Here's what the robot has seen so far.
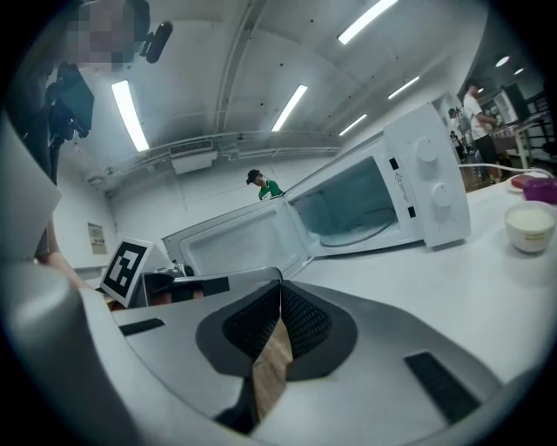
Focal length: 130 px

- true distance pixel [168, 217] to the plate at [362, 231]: 3.38 m.
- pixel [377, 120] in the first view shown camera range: 3.33 m.
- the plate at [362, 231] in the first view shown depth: 0.35 m.
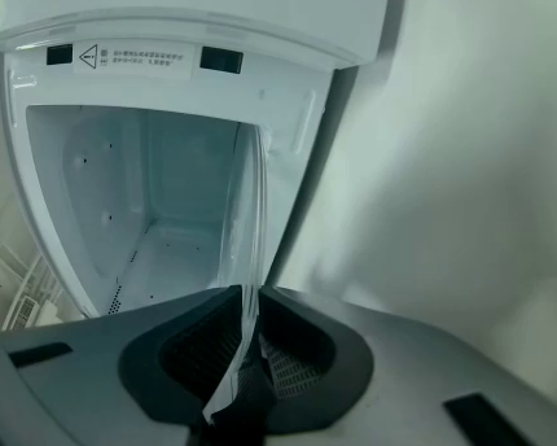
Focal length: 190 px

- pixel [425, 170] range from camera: 0.07 m.
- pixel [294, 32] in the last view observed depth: 0.06 m.
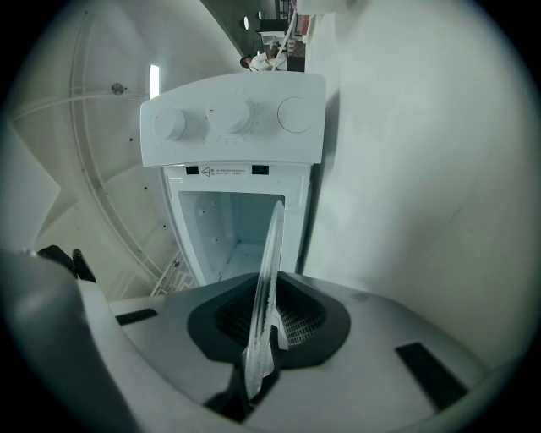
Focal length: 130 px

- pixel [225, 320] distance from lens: 0.06 m.
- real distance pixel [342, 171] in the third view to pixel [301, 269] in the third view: 0.21 m.
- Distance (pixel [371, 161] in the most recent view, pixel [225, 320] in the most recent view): 0.14 m.
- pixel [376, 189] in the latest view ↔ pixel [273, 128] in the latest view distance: 0.10 m.
